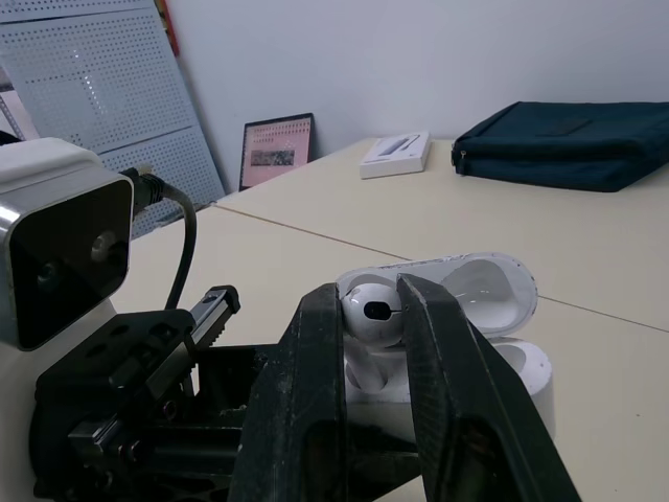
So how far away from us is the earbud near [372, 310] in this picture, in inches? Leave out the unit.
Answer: 3.5
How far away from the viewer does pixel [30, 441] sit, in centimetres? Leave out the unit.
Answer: 10.4
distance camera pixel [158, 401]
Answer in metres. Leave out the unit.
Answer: 0.115
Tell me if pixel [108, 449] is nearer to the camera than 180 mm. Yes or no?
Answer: yes
